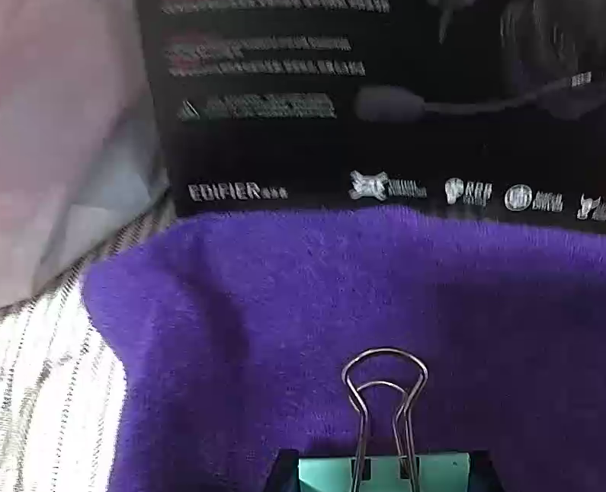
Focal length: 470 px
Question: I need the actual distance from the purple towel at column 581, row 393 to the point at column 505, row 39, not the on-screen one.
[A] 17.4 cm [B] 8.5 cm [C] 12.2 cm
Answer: C

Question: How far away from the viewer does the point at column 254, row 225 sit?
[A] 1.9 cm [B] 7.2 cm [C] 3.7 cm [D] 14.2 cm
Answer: D

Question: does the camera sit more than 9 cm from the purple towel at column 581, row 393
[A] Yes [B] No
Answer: A

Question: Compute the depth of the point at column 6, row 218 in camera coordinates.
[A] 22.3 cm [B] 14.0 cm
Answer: B

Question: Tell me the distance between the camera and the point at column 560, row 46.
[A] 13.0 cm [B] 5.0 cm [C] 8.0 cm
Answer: A

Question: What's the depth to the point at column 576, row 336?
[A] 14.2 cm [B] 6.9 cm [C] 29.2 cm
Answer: A

